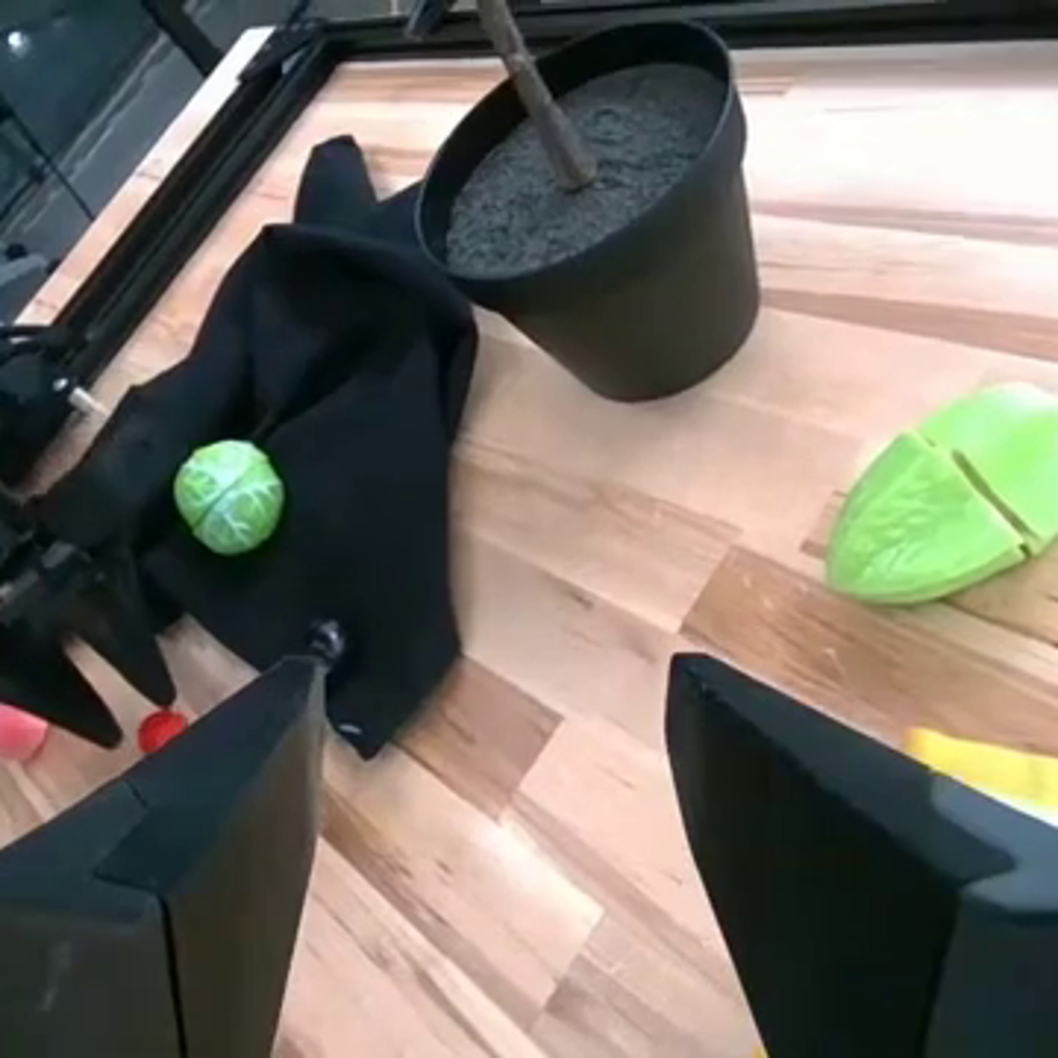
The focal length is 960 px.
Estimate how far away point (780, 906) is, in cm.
8.0
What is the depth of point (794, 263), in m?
0.38
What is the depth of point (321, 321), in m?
0.48
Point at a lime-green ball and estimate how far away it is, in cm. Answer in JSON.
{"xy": [233, 498], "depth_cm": 44.3}
